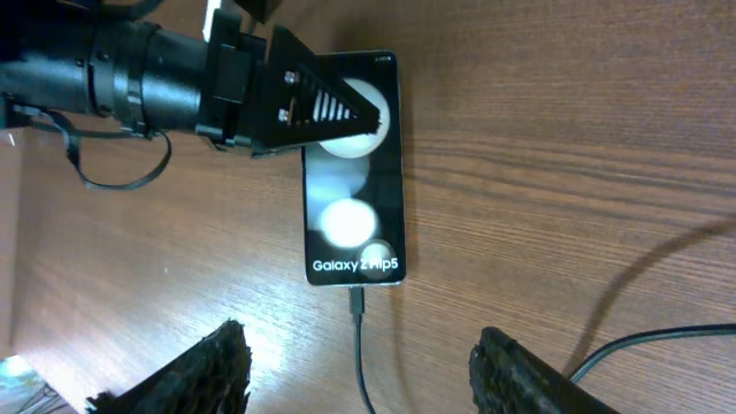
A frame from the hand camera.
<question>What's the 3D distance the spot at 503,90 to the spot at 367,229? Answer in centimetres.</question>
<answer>12.7</answer>
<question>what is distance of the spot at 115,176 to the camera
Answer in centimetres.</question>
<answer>48.7</answer>
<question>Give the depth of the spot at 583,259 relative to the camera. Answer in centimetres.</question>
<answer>21.0</answer>
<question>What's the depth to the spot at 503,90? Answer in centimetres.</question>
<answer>23.5</answer>
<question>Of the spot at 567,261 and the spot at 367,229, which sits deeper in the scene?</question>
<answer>spot at 367,229</answer>
